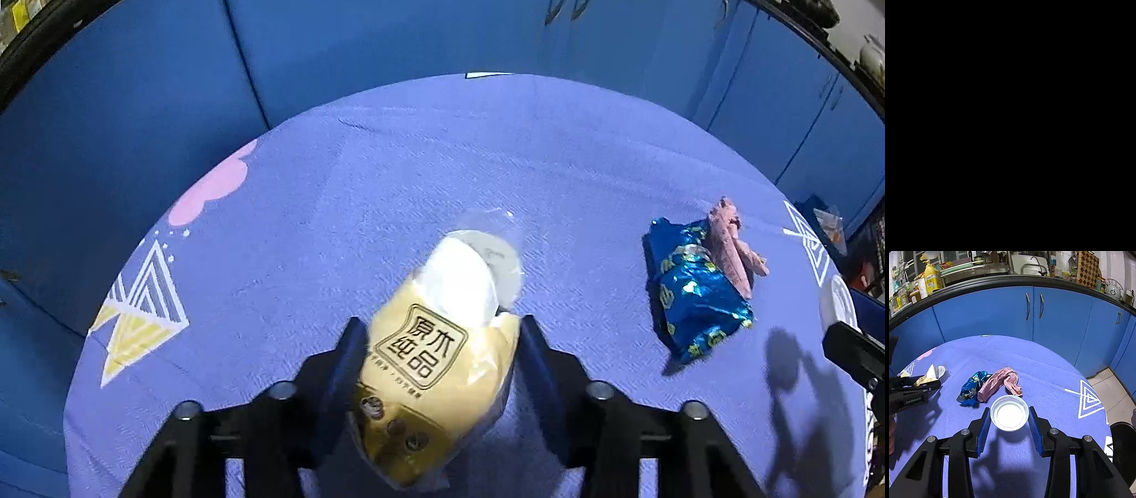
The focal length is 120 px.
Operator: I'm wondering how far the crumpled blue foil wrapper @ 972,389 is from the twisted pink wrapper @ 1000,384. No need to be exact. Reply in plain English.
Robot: The vector from the twisted pink wrapper @ 1000,384 to the crumpled blue foil wrapper @ 972,389 has a length of 0.05 m.
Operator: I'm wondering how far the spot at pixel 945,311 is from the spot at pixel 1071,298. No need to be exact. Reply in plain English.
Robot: The vector from the spot at pixel 1071,298 to the spot at pixel 945,311 has a length of 0.53 m.
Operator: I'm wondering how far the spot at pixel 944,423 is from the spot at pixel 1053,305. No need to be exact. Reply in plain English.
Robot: The vector from the spot at pixel 1053,305 to the spot at pixel 944,423 has a length of 0.54 m.
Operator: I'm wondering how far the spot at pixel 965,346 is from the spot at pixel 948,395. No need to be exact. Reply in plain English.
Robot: The vector from the spot at pixel 948,395 to the spot at pixel 965,346 has a length of 0.17 m.
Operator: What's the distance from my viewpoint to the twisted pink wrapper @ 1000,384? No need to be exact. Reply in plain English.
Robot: Looking through the camera, the twisted pink wrapper @ 1000,384 is about 0.20 m away.
